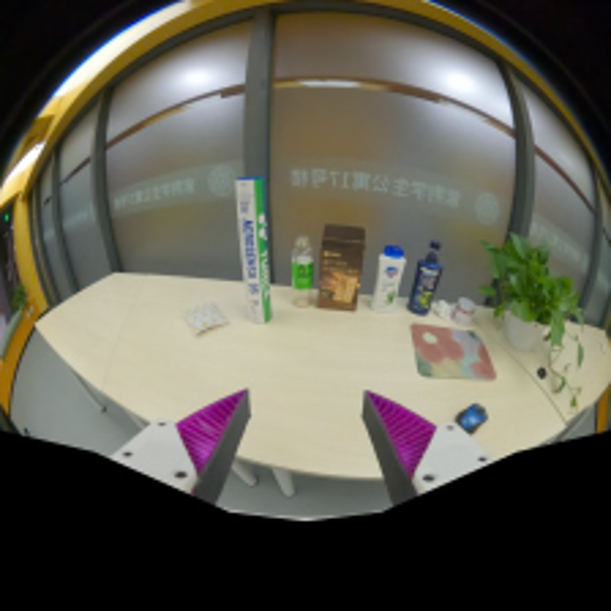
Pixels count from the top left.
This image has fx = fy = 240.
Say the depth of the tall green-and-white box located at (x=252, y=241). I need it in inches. The depth is 21 in.
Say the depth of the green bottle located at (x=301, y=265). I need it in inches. The depth is 26 in.
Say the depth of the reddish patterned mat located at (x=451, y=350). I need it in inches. The depth is 22 in.
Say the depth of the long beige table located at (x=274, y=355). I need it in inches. The depth is 22 in.
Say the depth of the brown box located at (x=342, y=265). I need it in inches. The depth is 25 in.
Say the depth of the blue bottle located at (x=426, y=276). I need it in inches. The depth is 25 in.
